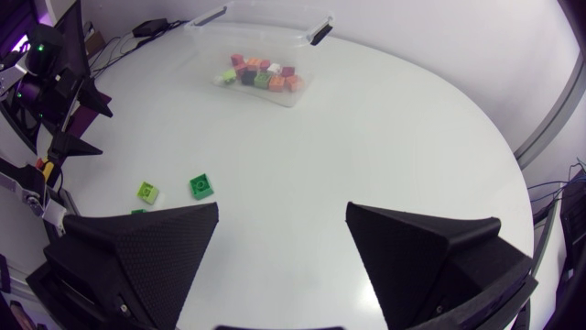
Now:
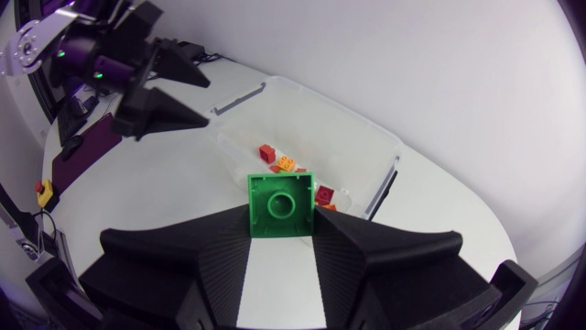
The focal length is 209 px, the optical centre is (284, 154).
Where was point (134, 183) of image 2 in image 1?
[130, 116]
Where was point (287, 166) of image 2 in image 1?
[253, 63]
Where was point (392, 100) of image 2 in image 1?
[331, 10]
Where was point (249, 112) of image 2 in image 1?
[218, 27]
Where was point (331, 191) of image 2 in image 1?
[293, 68]
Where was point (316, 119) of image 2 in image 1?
[268, 19]
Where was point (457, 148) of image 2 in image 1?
[398, 35]
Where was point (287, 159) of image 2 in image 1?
[253, 59]
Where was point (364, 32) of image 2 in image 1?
out of view
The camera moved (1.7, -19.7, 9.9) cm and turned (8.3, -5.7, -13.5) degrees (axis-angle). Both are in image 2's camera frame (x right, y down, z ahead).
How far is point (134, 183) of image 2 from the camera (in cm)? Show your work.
Match in image 1: (130, 116)
Lens distortion: too large to triangulate
Estimated depth ≈ 41.0 cm
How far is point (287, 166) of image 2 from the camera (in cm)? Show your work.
Match in image 1: (253, 63)
Lens distortion: too large to triangulate
Estimated depth ≈ 44.1 cm
